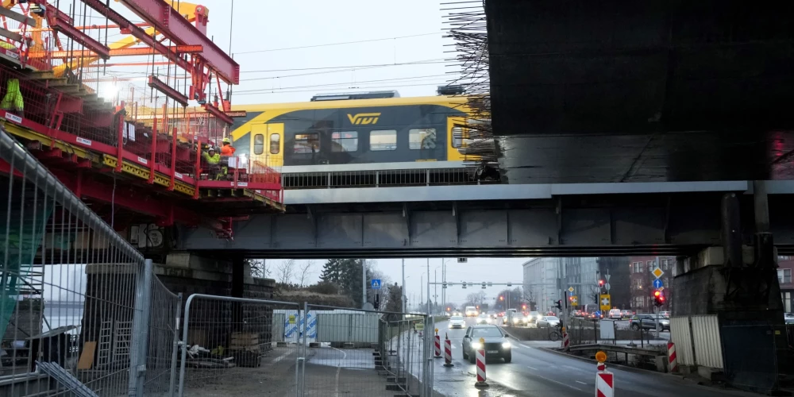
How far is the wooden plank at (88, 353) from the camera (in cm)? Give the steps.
Opposite edges: (92, 341), (83, 370)
Physical size ≈ 19.6 cm
Apparent size = √((92 − 83)² + (370 − 341)²) = 30 px
Focal length ≈ 700 px
Depth = focal length × physical size ÷ apparent size = 700 × 19.6 ÷ 30 = 457.3 cm
